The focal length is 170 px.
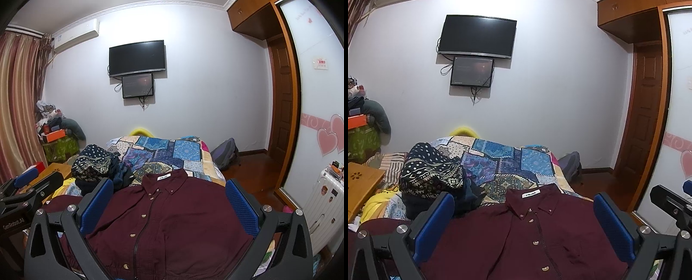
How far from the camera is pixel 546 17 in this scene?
4.945ft

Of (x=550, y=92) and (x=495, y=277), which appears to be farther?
(x=550, y=92)

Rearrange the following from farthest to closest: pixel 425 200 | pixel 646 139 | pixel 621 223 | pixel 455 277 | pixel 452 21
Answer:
pixel 646 139 > pixel 452 21 > pixel 425 200 > pixel 455 277 > pixel 621 223

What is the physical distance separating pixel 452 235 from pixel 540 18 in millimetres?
2007

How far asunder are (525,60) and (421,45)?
1.11 metres

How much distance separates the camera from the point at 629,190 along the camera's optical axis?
175.0 cm

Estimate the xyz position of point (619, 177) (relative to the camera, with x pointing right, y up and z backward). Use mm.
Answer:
(1467, -541, -2089)

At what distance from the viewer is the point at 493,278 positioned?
0.21m

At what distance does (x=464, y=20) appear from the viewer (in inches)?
50.45

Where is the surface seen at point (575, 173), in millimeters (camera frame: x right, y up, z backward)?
(633, -374, -1804)

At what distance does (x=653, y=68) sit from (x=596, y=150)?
145.6 centimetres

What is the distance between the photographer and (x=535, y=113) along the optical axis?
1786 mm

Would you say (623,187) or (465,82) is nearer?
(465,82)

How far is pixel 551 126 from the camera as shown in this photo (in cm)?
187.5

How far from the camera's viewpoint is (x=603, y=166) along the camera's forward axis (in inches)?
89.59

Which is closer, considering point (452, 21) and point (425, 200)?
point (425, 200)

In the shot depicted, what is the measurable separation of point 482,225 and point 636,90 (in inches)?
95.81

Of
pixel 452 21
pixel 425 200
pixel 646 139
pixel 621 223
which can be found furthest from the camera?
pixel 646 139

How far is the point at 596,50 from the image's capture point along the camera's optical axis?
1755 millimetres

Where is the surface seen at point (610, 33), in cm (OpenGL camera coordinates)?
(124.5, 150.5, -172.4)

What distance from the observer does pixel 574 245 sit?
0.29 m

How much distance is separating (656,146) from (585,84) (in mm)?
1144

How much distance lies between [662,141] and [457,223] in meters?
1.46
